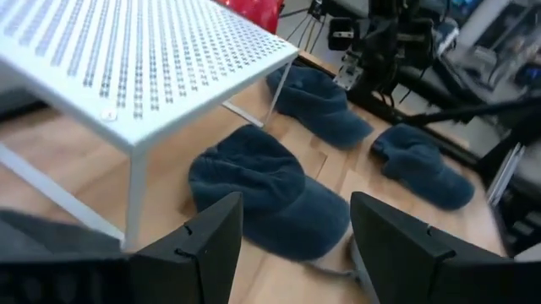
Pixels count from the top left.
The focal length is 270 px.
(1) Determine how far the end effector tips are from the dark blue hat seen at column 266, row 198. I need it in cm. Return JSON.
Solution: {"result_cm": 20.3}
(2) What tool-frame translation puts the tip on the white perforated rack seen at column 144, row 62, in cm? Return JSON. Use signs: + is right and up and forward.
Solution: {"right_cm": -11.7, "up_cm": 5.0, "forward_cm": 14.2}
